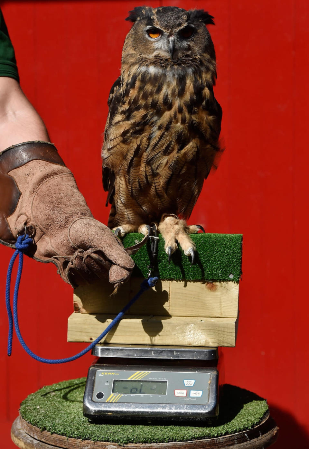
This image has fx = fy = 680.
1. Would a 20 inches slot accommodate the eagle owl at [161, 125] widthwise?
Yes.
2. Need the wooden plank at [155, 330]'s length.
11.2 inches.
3. How far does the camera sit from the wooden plank at [155, 330]?
45.2 inches.
4. Find the real distance, not the image one, between the round grass-covered stand at [76, 430] and the eagle owl at [161, 125].
23.3 inches.
5. Need the round grass-covered stand at [76, 430]'s length.
16.6 inches.
6. From where the camera stands, is the eagle owl at [161, 125] or the digital scale at [152, 383] closer?
The digital scale.
